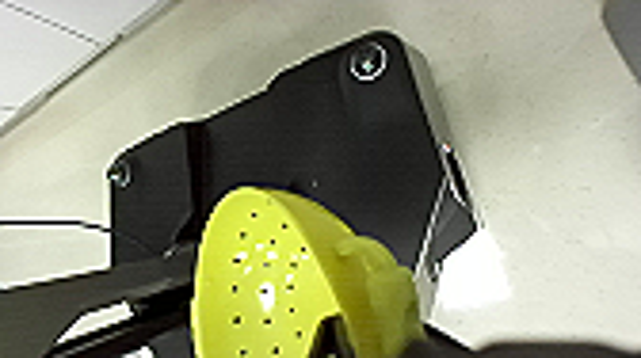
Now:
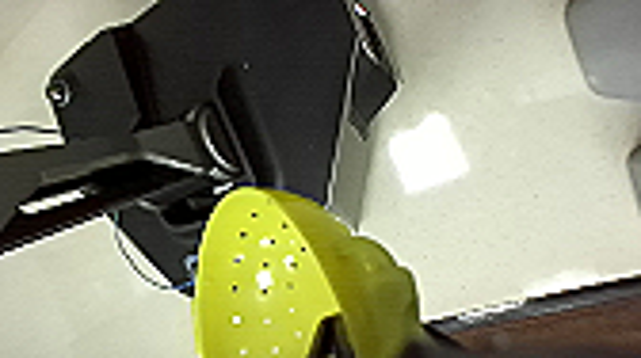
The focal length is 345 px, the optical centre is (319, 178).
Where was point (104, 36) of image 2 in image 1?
[176, 130]
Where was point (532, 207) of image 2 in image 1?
out of view
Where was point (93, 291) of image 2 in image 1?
out of view
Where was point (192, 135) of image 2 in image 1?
hidden
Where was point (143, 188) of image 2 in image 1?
[180, 318]
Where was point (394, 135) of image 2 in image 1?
[457, 270]
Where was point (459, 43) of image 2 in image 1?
[538, 184]
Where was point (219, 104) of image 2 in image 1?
hidden
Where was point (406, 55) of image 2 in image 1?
[476, 187]
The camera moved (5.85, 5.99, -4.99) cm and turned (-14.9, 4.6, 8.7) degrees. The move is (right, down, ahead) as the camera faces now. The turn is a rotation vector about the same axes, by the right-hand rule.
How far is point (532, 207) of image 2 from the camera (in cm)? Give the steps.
Match in image 1: out of view, so can't triangulate
Depth by eye ≈ 72.8 cm
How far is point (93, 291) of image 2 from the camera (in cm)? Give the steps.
Match in image 1: out of view, so can't triangulate
Depth by eye ≈ 125.6 cm
